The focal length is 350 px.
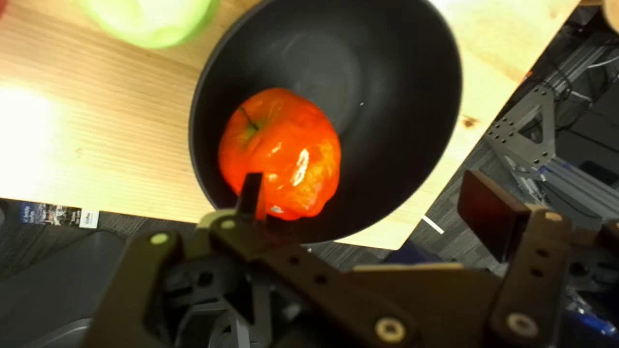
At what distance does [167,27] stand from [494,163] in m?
1.898

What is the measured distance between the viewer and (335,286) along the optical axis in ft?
0.256

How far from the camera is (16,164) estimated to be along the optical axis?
0.738ft

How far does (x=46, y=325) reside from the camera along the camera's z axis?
36.55 inches

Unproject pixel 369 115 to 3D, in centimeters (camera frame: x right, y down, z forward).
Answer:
(4.7, -4.8, 28.1)

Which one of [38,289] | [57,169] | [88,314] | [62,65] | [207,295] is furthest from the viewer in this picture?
[38,289]

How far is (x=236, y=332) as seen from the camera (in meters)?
1.144

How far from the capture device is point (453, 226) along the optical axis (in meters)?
1.981

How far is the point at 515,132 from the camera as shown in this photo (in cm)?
150.0

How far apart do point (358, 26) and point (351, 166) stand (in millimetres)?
109

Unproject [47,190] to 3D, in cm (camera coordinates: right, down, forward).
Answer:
(-17.8, 1.0, 24.0)

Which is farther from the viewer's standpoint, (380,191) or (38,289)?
(38,289)

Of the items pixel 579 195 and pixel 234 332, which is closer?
pixel 234 332

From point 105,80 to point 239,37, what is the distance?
0.097 meters

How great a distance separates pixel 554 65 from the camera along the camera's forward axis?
150.8 centimetres

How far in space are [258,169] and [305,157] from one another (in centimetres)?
2.8

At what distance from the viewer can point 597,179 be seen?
1.295m

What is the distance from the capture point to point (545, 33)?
309 millimetres

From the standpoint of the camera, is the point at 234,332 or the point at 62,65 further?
the point at 234,332

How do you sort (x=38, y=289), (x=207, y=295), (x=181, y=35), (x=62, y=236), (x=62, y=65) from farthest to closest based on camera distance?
(x=62, y=236) → (x=38, y=289) → (x=62, y=65) → (x=181, y=35) → (x=207, y=295)

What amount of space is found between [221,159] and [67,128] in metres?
0.102

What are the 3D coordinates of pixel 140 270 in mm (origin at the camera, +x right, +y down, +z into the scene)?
(-43, 24, 90)

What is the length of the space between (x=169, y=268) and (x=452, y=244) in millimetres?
2188
